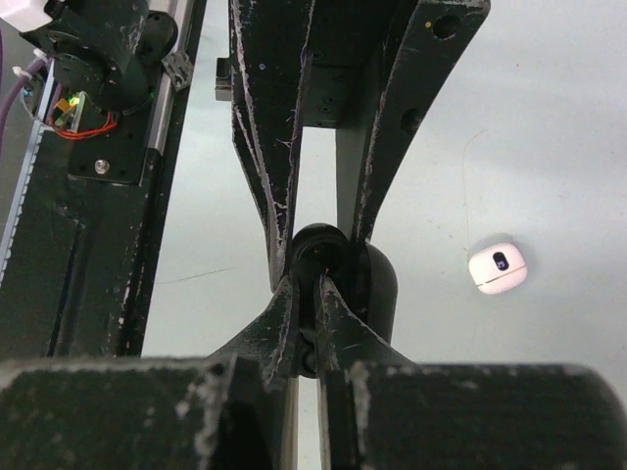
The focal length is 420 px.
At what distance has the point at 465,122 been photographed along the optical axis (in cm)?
46.5

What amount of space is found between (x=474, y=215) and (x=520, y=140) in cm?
10.6

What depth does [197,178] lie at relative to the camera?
433 millimetres

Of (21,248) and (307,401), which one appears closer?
(307,401)

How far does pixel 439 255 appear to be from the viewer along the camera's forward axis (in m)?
0.43

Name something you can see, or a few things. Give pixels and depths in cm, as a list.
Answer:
- white case [497,269]: 40.9 cm

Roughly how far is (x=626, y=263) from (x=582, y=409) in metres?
0.52

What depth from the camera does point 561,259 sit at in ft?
1.44

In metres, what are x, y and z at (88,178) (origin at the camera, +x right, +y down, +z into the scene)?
(-0.225, -0.056, 0.418)

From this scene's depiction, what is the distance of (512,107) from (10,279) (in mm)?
551

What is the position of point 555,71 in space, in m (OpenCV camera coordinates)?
(0.281, -0.189, 0.487)

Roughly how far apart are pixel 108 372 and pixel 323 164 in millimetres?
419

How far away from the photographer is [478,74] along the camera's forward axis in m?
0.48

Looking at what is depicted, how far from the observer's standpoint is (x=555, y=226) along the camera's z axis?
0.45m

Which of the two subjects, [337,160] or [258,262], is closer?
[337,160]

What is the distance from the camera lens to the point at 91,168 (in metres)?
0.42

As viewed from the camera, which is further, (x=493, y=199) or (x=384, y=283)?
(x=493, y=199)

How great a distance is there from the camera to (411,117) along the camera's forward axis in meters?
0.15
